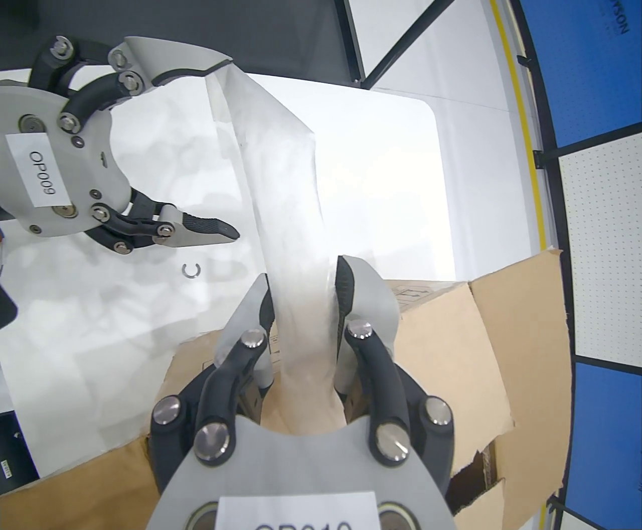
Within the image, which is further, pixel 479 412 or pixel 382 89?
pixel 382 89

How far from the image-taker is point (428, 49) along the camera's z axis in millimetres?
1173

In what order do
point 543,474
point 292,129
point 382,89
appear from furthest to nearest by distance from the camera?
point 382,89, point 543,474, point 292,129

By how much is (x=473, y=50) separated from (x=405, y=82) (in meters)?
0.77

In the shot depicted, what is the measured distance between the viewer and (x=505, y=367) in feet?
0.66

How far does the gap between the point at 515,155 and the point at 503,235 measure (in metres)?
0.60

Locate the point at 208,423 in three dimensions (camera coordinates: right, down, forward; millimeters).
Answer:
(-26, 39, 61)

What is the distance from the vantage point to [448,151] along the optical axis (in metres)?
1.23

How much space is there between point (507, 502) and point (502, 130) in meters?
2.00

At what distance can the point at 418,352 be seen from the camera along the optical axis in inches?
6.58

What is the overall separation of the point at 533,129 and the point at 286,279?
2498 mm

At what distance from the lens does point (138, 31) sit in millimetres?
397

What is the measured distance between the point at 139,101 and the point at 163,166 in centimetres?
7.4

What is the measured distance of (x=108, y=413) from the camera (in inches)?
9.36

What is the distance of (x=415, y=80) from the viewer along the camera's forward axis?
1132 millimetres

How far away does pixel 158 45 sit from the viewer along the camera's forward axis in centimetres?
9.9

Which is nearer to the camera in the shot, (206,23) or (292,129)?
(292,129)

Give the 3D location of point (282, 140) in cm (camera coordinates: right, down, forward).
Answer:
(-1.3, -5.9, 10.8)

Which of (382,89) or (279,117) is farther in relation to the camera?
(382,89)

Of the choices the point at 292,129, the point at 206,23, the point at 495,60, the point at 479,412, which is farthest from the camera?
the point at 495,60

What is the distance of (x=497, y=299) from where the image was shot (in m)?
0.20

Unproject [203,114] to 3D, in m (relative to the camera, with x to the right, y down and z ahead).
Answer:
(-0.120, -0.177, 0.260)
